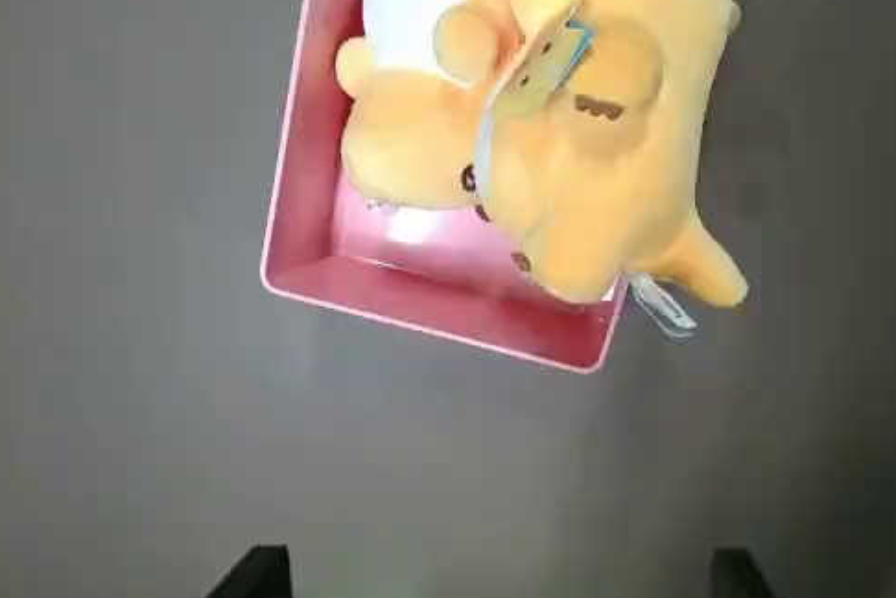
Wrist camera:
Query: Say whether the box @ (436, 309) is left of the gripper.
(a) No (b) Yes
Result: (b)
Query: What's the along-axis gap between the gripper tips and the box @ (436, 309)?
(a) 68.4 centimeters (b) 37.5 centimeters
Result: (b)
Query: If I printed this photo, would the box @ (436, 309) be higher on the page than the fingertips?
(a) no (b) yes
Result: (b)
